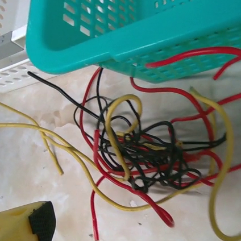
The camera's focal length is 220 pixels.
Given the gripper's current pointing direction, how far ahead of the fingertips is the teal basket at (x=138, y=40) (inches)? 1.4
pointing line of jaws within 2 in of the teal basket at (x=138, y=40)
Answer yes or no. No.
